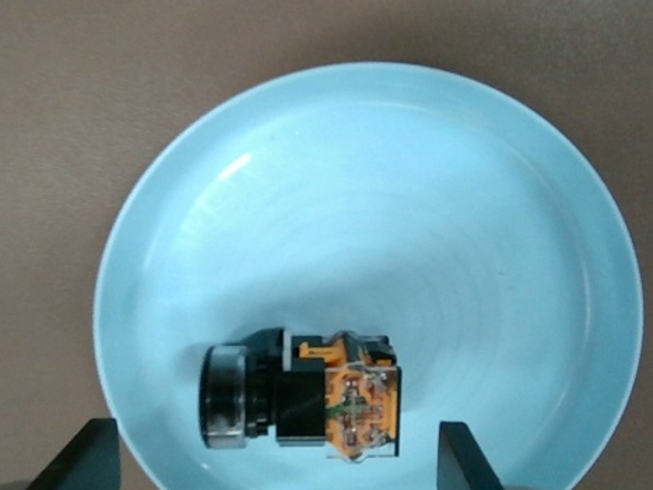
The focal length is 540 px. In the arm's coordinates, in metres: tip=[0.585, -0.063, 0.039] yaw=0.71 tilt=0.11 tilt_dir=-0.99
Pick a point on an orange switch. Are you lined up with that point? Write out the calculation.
Orange switch: pixel (308, 394)
Spot straight below the gripper: (280, 429)
Error right in the image: about 0.009 m
Error up in the image: about 0.012 m
Image right, in the arm's axes = (cos(yaw), sin(yaw)) = (cos(0.71), sin(0.71)) = (0.758, 0.652)
Image up, in the arm's axes = (-sin(yaw), cos(yaw)) = (-0.652, 0.758)
Move = error right * image right + error up * image up = 0.009 * (0.758, 0.652) + 0.012 * (-0.652, 0.758) = (-0.001, 0.015) m
New position = tip + move = (0.585, -0.063) + (-0.001, 0.015) = (0.584, -0.048) m
Length of the move = sqrt((-0.001)^2 + 0.015^2) = 0.015 m
Lined up (within 0.02 m)? 0.015 < 0.02, so yes
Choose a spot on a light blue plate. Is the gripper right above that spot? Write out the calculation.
Light blue plate: pixel (421, 198)
Spot straight below the gripper: (280, 429)
Error right in the image: about 0.048 m
Error up in the image: about 0.072 m
Image right, in the arm's axes = (cos(yaw), sin(yaw)) = (cos(0.71), sin(0.71)) = (0.758, 0.652)
Image up, in the arm's axes = (-sin(yaw), cos(yaw)) = (-0.652, 0.758)
Move = error right * image right + error up * image up = 0.048 * (0.758, 0.652) + 0.072 * (-0.652, 0.758) = (-0.011, 0.086) m
New position = tip + move = (0.585, -0.063) + (-0.011, 0.086) = (0.574, 0.023) m
Length of the move = sqrt((-0.011)^2 + 0.086^2) = 0.087 m
Lined up (within 0.02 m)? 0.087 >= 0.02, so no
